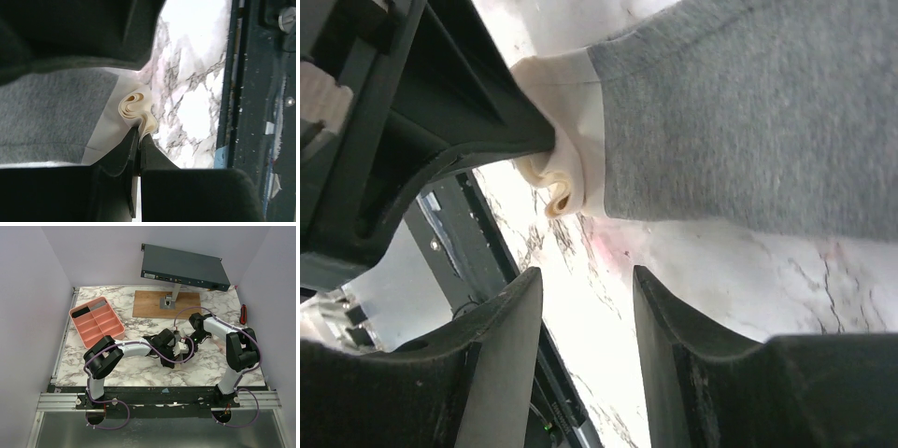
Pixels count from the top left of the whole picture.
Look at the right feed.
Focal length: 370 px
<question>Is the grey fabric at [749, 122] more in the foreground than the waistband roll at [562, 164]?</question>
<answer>yes</answer>
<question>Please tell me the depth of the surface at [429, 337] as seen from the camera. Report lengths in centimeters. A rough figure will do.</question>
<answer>8 cm</answer>
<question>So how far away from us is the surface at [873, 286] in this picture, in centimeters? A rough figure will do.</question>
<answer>13 cm</answer>
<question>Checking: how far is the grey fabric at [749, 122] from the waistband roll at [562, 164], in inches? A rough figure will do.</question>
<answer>3 in</answer>
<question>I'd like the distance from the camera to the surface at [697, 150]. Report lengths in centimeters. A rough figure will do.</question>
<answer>14 cm</answer>
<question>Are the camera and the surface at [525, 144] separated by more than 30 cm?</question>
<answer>no</answer>
